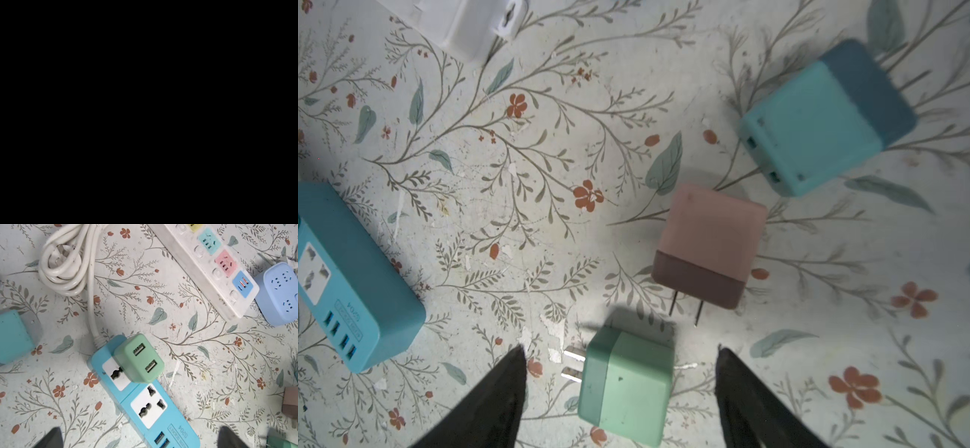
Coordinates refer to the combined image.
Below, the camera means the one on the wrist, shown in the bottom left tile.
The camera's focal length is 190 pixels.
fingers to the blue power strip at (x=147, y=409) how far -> Approx. 12.1cm.
